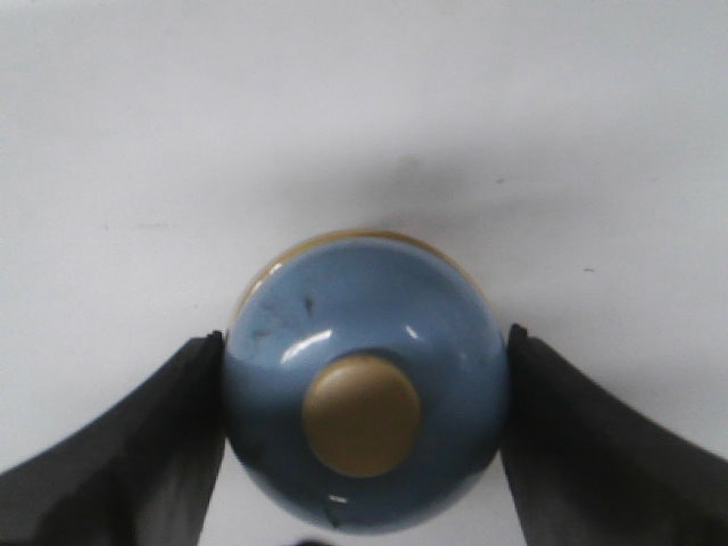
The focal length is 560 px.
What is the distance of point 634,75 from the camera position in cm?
17.9

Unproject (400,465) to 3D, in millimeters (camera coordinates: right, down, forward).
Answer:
(6, 37, 95)

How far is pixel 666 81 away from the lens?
17.9 centimetres

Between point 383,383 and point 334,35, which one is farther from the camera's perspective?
point 334,35

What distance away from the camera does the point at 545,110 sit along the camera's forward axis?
0.180m

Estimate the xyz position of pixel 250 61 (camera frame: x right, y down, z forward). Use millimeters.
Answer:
(-37, -60, 180)

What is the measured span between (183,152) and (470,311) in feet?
0.384

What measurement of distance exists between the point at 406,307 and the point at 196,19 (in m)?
0.132

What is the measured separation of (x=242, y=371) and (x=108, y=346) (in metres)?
0.101

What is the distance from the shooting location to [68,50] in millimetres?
179

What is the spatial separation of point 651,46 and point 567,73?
28mm

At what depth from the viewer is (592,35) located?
18.0 cm

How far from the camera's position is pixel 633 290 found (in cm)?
18.0

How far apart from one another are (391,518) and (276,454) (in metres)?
0.023

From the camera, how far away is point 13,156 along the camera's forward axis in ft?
0.589

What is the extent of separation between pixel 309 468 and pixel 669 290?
0.138 m

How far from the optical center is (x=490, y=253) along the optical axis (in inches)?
7.09

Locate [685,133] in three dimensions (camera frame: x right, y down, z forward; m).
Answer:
(0.102, -0.036, 0.180)

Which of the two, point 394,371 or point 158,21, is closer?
point 394,371

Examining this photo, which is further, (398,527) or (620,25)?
(620,25)

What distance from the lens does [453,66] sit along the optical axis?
180 mm
